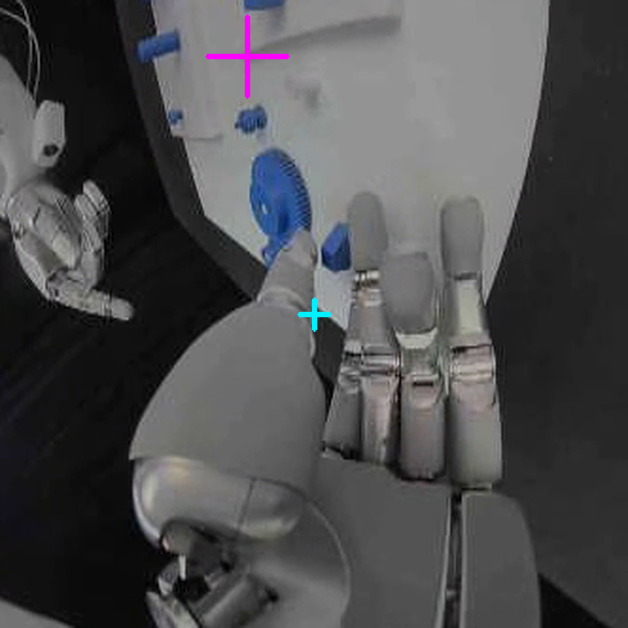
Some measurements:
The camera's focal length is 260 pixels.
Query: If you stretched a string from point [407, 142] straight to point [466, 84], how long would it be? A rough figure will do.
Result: 0.03 metres
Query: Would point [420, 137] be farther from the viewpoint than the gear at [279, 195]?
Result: No
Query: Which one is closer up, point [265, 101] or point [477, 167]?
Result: Point [477, 167]
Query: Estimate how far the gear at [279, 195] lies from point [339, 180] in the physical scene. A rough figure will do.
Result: 0.04 metres
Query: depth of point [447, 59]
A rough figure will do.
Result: 0.07 metres
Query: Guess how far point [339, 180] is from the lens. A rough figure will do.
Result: 0.14 metres
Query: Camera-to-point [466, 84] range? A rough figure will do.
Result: 0.07 metres
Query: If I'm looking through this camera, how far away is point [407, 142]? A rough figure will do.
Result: 0.10 metres
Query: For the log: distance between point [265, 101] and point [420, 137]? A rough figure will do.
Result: 0.10 metres
